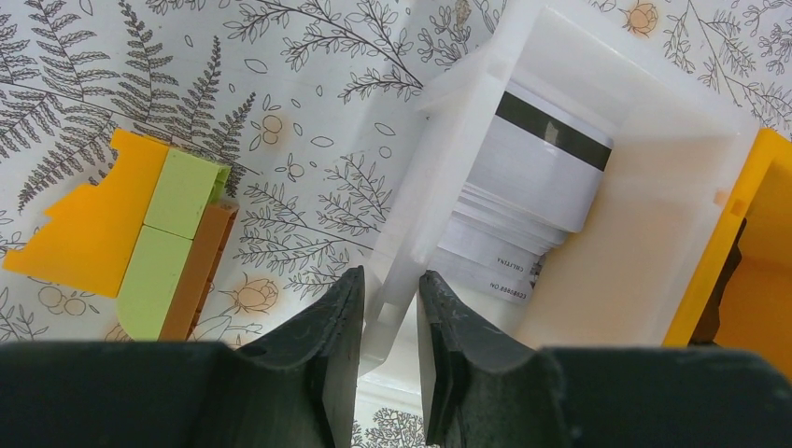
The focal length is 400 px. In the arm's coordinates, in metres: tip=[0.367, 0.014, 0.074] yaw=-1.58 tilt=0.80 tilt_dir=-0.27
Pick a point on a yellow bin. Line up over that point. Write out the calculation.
Yellow bin: pixel (755, 329)
Spot straight below the gripper: (392, 278)
Offset right in the image ≈ 0.221 m
Offset up in the image ≈ -0.046 m
Image right, in the arm's axes = (cos(yaw), sin(yaw)) = (cos(-1.58), sin(-1.58)) = (-0.009, -1.000)
Image up, in the arm's axes = (-sin(yaw), cos(yaw)) = (1.000, -0.009)
Move = offset right · image right + offset up · image up = 0.221 · (-0.009, -1.000) + (-0.046) · (1.000, -0.009) = (-0.048, -0.221) m
Goal = tip + move = (0.367, 0.014) + (-0.048, -0.221) = (0.319, -0.207) m
Length of the move = √((-0.048)² + (-0.221)²) = 0.226 m
Lined up before moving (within 0.02 m)? 0.226 ≥ 0.02, so no
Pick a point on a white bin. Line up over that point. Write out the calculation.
White bin: pixel (615, 277)
Spot straight below the gripper: (392, 278)
Offset right in the image ≈ 0.111 m
Offset up in the image ≈ -0.008 m
Image right, in the arm's axes = (cos(yaw), sin(yaw)) = (cos(-1.58), sin(-1.58)) = (-0.009, -1.000)
Image up, in the arm's axes = (-sin(yaw), cos(yaw)) = (1.000, -0.009)
Move = offset right · image right + offset up · image up = 0.111 · (-0.009, -1.000) + (-0.008) · (1.000, -0.009) = (-0.009, -0.111) m
Goal = tip + move = (0.367, 0.014) + (-0.009, -0.111) = (0.358, -0.097) m
Length of the move = √((-0.009)² + (-0.111)²) = 0.111 m
Lined up before moving (within 0.02 m)? 0.111 ≥ 0.02, so no
